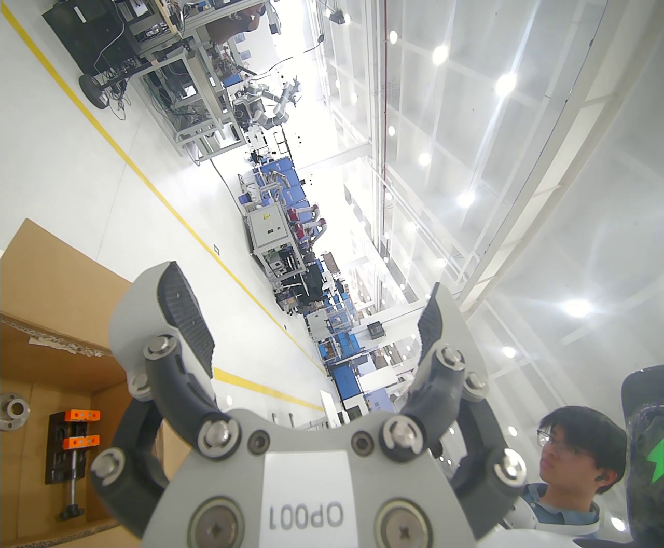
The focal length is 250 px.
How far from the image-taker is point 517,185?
5.365 m

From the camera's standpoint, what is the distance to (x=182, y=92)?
10.762 feet

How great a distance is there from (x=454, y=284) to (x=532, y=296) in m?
2.086

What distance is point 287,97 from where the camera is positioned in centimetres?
338.3

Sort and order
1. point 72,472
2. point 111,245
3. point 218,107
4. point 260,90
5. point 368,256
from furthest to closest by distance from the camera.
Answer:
1. point 368,256
2. point 260,90
3. point 218,107
4. point 111,245
5. point 72,472

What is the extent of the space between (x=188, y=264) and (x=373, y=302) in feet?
25.597

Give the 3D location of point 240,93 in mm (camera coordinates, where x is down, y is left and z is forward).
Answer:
(-2826, 1190, 3852)

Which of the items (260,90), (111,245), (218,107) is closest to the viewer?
(111,245)

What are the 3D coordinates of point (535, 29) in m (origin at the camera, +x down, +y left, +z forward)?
(-4.034, -3.682, 3.592)

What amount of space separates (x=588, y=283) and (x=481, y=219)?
9.190ft

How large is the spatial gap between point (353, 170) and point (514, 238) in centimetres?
543.0

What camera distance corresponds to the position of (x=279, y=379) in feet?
12.158

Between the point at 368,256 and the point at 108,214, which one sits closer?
the point at 108,214

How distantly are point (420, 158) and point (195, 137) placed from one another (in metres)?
6.684

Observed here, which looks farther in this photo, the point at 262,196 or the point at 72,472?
the point at 262,196

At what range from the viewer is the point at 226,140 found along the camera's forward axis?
4.010 metres

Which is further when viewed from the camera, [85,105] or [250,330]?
[250,330]

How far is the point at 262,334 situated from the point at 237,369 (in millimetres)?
1138

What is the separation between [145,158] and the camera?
2.278 metres

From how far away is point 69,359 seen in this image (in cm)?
35.2

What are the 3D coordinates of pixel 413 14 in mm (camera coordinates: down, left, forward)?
(-6230, -2386, 5577)

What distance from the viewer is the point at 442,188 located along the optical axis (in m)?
7.357

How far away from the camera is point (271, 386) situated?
3.288 m
